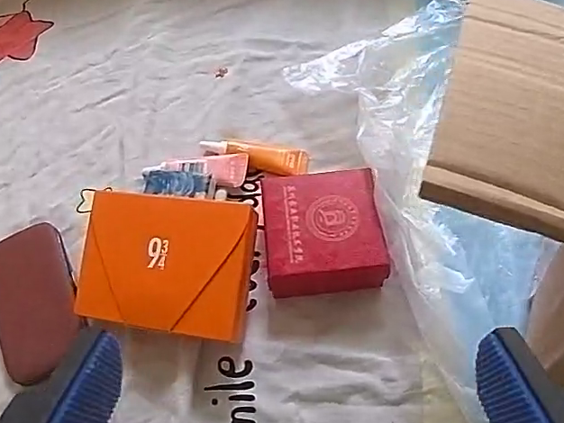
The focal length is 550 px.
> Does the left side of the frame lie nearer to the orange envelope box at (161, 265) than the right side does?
yes
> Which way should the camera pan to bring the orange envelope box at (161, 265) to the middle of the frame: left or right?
left
